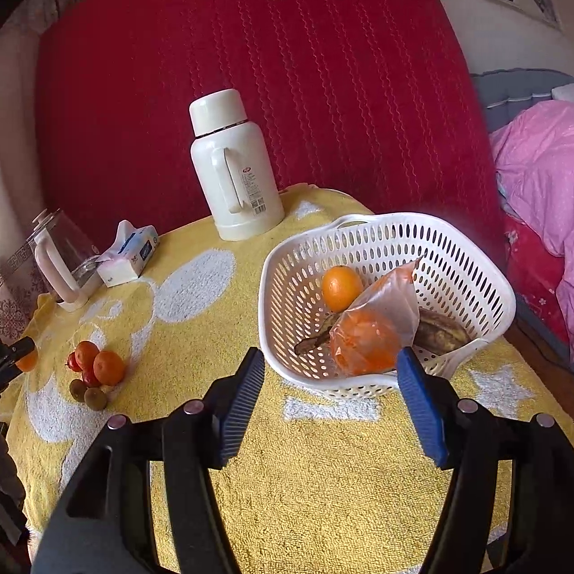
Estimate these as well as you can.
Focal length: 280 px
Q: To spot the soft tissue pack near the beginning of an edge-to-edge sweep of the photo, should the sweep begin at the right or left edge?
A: left
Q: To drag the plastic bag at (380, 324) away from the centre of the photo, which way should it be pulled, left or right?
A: right
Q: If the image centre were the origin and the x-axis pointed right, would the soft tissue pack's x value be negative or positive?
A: negative
